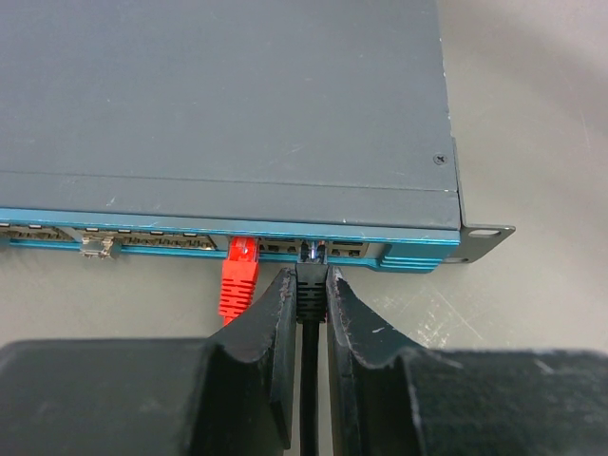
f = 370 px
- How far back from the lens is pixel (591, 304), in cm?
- 17 centimeters
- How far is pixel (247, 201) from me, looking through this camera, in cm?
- 15 centimeters
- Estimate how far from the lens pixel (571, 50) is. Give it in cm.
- 23 centimeters
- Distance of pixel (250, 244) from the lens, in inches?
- 6 inches
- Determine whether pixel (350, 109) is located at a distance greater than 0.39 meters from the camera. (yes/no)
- no
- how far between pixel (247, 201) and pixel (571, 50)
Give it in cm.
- 22 centimeters
